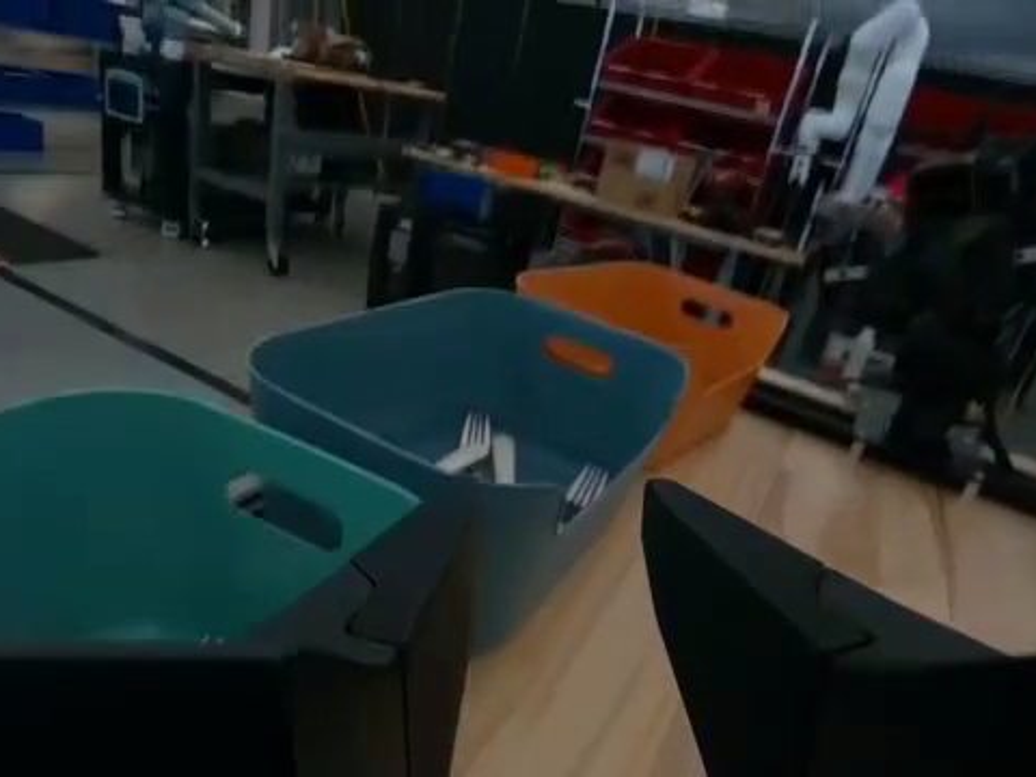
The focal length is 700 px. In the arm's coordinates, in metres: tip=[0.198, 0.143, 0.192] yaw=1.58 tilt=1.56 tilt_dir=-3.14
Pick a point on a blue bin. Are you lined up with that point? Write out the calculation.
Blue bin: at (372, 380)
Going straight down, the gripper lands: below the picture
Error right in the picture ≈ -0.084 m
Error up in the picture ≈ 0.343 m
Picture right, in the arm's axes = (cos(yaw), sin(yaw)) = (cos(1.58), sin(1.58)) = (-0.009, 1.000)
Picture up, in the arm's axes = (-sin(yaw), cos(yaw)) = (-1.000, -0.009)
Move = error right · picture right + error up · picture up = -0.084 · (-0.009, 1.000) + 0.343 · (-1.000, -0.009) = (-0.342, -0.087) m
Goal = tip + move = (0.198, 0.143) + (-0.342, -0.087) = (-0.144, 0.056) m
Distance to move = √((-0.342)² + (-0.087)²) = 0.353 m
Lined up (within 0.02 m)? 0.353 ≥ 0.02, so no
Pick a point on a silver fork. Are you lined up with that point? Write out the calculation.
Silver fork: at (473, 445)
Going straight down, the gripper lands: below the picture
Error right in the picture ≈ -0.008 m
Error up in the picture ≈ 0.401 m
Picture right, in the arm's axes = (cos(yaw), sin(yaw)) = (cos(1.58), sin(1.58)) = (-0.009, 1.000)
Picture up, in the arm's axes = (-sin(yaw), cos(yaw)) = (-1.000, -0.009)
Move = error right · picture right + error up · picture up = -0.008 · (-0.009, 1.000) + 0.401 · (-1.000, -0.009) = (-0.401, -0.012) m
Goal = tip + move = (0.198, 0.143) + (-0.401, -0.012) = (-0.203, 0.131) m
Distance to move = √((-0.401)² + (-0.012)²) = 0.401 m
Lined up (within 0.02 m)? 0.401 ≥ 0.02, so no
